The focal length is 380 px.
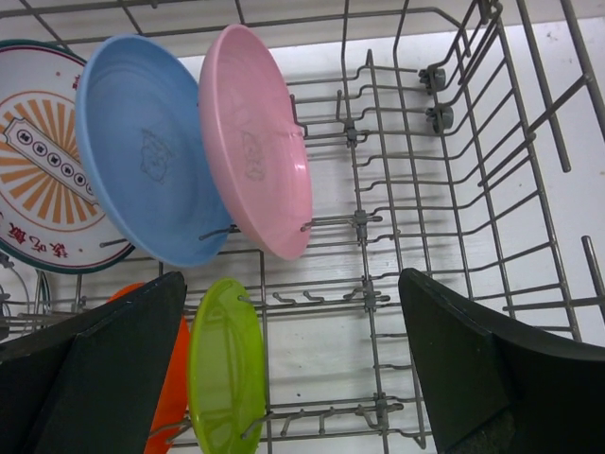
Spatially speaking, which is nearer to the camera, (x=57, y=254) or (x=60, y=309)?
(x=57, y=254)

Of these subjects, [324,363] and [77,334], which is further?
[324,363]

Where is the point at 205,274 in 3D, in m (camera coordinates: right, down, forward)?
(-0.111, 0.051, 0.421)

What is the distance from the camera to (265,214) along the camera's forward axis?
327 millimetres

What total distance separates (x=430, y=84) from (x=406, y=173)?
0.112 meters

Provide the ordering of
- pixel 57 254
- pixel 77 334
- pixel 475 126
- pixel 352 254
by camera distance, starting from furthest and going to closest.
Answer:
pixel 352 254, pixel 475 126, pixel 57 254, pixel 77 334

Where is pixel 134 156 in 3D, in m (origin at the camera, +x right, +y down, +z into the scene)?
(-0.139, -0.060, 0.304)

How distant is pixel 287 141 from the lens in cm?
38.5

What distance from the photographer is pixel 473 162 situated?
1.436ft

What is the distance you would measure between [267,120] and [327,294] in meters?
0.193

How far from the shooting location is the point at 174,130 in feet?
1.179

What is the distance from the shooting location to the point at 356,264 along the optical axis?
1.367ft

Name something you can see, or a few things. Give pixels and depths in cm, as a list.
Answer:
- pink plate (256, 142): 33.6 cm
- lime green plate (225, 370): 27.7 cm

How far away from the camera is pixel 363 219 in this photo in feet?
1.311

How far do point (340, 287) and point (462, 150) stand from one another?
0.216 metres

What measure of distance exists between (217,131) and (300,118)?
0.800 ft

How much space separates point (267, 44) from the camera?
47.1 centimetres

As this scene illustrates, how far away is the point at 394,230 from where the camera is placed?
0.373 m
